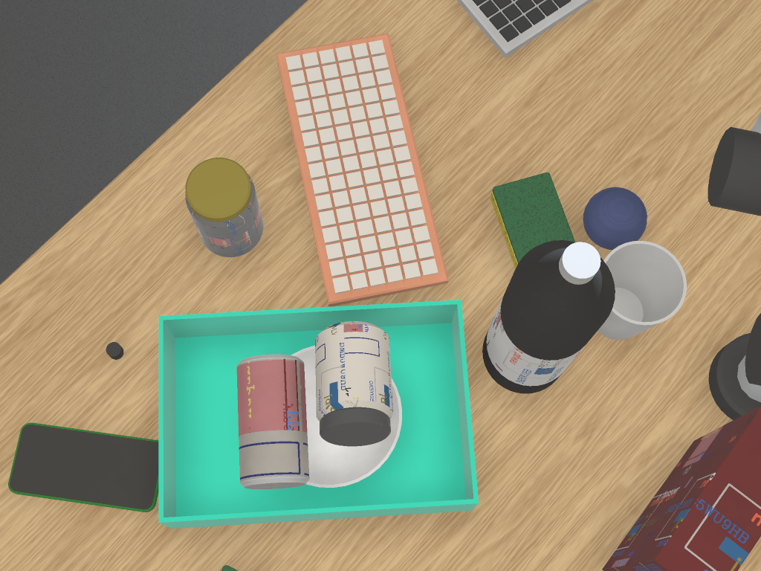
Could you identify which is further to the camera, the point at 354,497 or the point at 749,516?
the point at 354,497

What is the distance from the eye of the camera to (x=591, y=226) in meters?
1.136

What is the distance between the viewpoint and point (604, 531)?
1.090 meters

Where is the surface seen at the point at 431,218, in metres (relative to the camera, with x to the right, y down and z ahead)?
(0.055, -0.073, 1.169)

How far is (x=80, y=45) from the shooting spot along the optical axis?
229.5 cm

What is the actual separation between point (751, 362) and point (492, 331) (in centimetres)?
24.6

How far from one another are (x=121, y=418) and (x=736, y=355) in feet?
2.080

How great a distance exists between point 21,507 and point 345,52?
59.7cm

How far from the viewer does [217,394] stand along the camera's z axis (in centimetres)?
112.0

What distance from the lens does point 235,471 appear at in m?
1.098

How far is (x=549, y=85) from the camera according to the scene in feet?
4.046

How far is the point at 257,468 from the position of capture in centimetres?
101.0

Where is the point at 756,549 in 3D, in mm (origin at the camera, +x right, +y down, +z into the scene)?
(377, 264, 1087)

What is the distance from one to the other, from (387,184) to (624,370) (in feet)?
1.051

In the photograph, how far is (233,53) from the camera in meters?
2.296

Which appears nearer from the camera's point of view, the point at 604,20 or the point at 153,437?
the point at 153,437

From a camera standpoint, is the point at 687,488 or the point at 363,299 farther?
the point at 363,299
